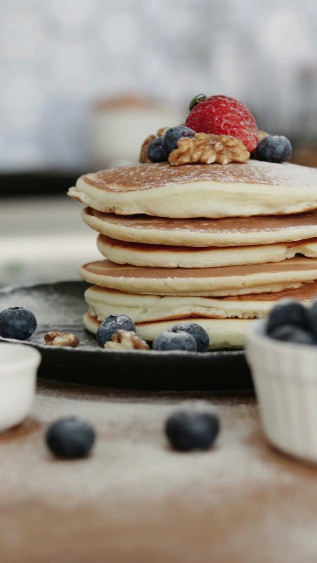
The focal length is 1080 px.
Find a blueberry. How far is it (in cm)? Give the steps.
Location: (192, 429)
Edge pixels: (165, 430), (219, 428)
Apparent span = √((219 − 165)² + (430 − 428)²) = 54 px
Actual span ≈ 1.7 cm
Depth = focal length × actual span ÷ apparent span = 1080 × 1.7 ÷ 54 = 34.0 cm
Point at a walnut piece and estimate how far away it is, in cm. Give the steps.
Location: (208, 150)
Edge pixels: (171, 151), (246, 148)
Apparent span = √((246 − 171)² + (151 − 148)²) = 75 px
Actual span ≈ 3.2 cm
Depth = focal length × actual span ÷ apparent span = 1080 × 3.2 ÷ 75 = 46.1 cm
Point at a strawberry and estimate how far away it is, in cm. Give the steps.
Location: (223, 118)
Edge pixels: (189, 106), (257, 132)
Apparent span = √((257 − 189)² + (132 − 106)²) = 73 px
Actual span ≈ 3.3 cm
Depth = focal length × actual span ÷ apparent span = 1080 × 3.3 ÷ 73 = 48.8 cm
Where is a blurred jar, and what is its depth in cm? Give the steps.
Location: (127, 128)
Edge pixels: (92, 148), (168, 104)
Apparent span = √((168 − 92)² + (148 − 104)²) = 88 px
Actual span ≈ 9.2 cm
Depth = focal length × actual span ÷ apparent span = 1080 × 9.2 ÷ 88 = 112.9 cm
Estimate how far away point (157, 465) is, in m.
0.342
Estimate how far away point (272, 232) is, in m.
0.441
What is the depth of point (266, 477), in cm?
33.4
